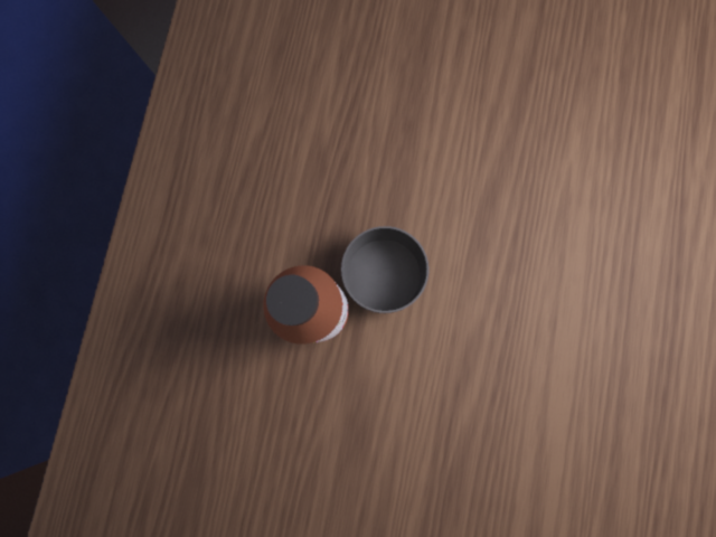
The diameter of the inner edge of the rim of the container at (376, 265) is 6.8 centimetres.
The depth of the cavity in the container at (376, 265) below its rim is 3.9 centimetres.
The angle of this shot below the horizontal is 82 degrees.
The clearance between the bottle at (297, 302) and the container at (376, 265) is 0.4 centimetres.
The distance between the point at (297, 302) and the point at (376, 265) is 14.8 centimetres.
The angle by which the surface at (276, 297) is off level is 0 degrees.
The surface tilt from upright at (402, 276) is 90 degrees.
